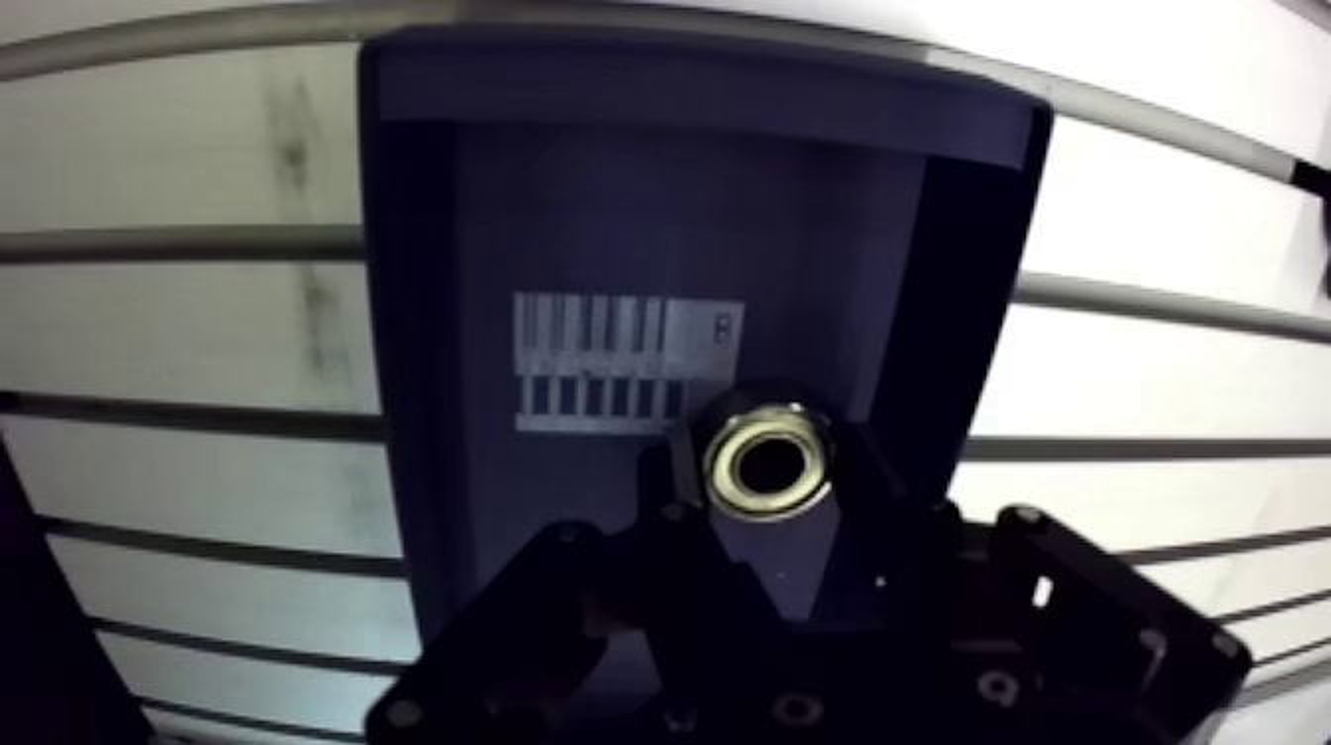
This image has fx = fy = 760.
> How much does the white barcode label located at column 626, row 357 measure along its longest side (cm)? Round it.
5 centimetres
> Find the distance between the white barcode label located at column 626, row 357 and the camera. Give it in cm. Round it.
17 centimetres
